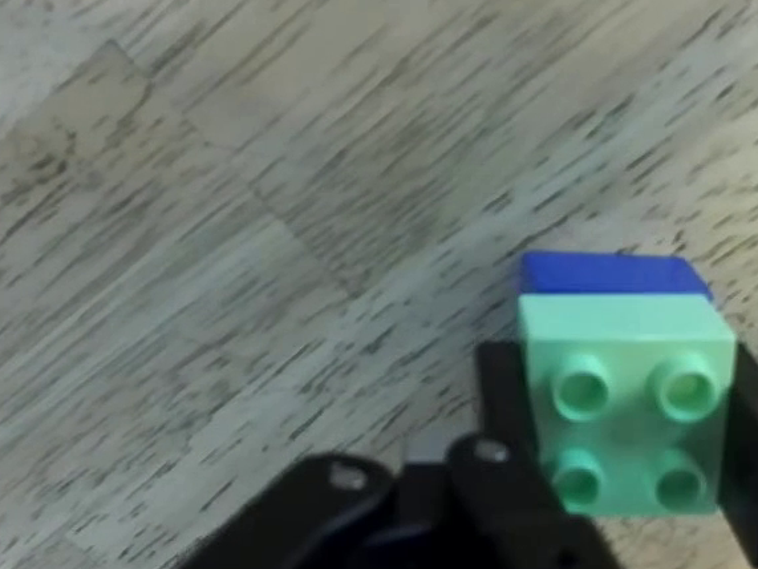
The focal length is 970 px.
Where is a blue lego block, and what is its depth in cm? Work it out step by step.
Position in the image: (609, 273)
Endpoints: (519, 272), (700, 276)
Size in the image = √((700 − 519)² + (276 − 272)²) = 181 px
Physical size ≈ 3.1 cm
Distance from the camera = focal length × physical size / size in the image = 970 × 3.1 / 181 = 16.6 cm
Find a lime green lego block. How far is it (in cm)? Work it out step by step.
Position in the image: (628, 400)
Endpoints: (627, 294), (627, 515)
Size in the image = 515 − 294 = 221 px
Physical size ≈ 3.5 cm
Distance from the camera = focal length × physical size / size in the image = 970 × 3.5 / 221 = 15.4 cm
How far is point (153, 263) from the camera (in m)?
0.179
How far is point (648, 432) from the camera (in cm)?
15.2
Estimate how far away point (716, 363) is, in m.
0.150
